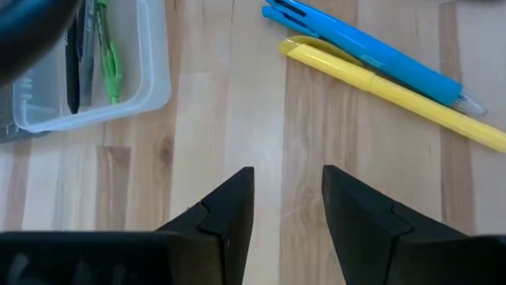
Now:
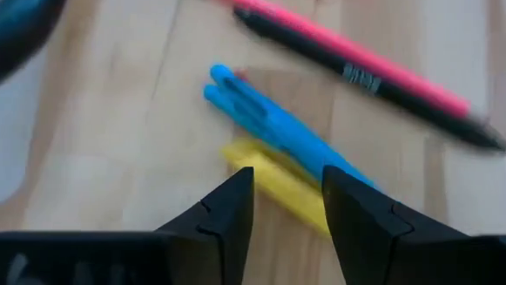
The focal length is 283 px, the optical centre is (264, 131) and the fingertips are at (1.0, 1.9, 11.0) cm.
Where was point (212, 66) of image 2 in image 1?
out of view
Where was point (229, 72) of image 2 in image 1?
out of view
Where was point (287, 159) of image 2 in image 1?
[327, 45]
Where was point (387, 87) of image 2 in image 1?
out of view
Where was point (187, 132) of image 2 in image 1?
[256, 42]
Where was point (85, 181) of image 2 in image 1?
[202, 87]
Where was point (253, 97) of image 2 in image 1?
[294, 6]
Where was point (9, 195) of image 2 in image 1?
[164, 103]
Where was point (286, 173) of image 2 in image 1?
[327, 55]
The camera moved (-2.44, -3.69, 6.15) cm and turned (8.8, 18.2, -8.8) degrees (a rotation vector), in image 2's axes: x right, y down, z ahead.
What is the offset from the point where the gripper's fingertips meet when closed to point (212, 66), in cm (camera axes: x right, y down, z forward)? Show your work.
Same point in image 1: out of view, so can't triangulate
Estimated depth: about 13.4 cm
Right of the camera = (x - centre x) * depth / focal length = (212 - 264) * 13.4 / 283 = -2.5 cm
Down from the camera = (y - centre y) * depth / focal length = (66 - 131) * 13.4 / 283 = -3.1 cm
From the fingertips = (right, down, depth) - fingertips = (-2.5, -3.1, 13.4) - (1.0, 1.9, 11.0) = (-3.5, -5.0, 2.4) cm
Between the fingers? no
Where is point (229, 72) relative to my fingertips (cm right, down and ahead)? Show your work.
Same point in image 1: out of view, so can't triangulate
Estimated depth: about 13.2 cm
Right of the camera = (x - centre x) * depth / focal length = (229 - 264) * 13.2 / 283 = -1.6 cm
Down from the camera = (y - centre y) * depth / focal length = (72 - 131) * 13.2 / 283 = -2.8 cm
From the fingertips = (right, down, depth) - fingertips = (-1.6, -2.8, 13.2) - (1.0, 1.9, 11.0) = (-2.6, -4.7, 2.2) cm
Between the fingers? no
